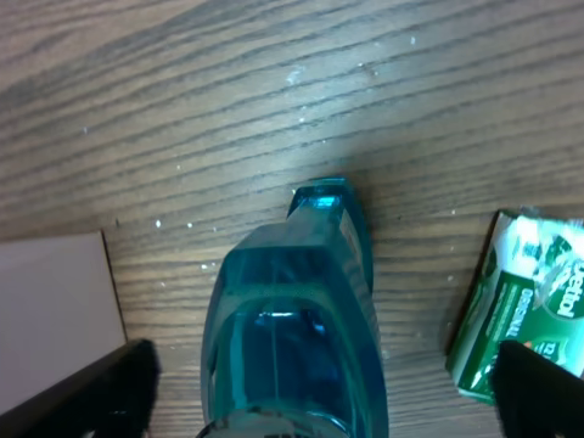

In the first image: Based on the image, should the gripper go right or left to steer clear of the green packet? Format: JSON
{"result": "left"}

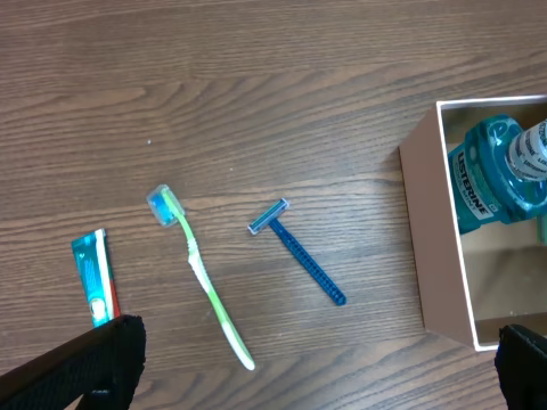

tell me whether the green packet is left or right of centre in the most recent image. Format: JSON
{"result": "left"}

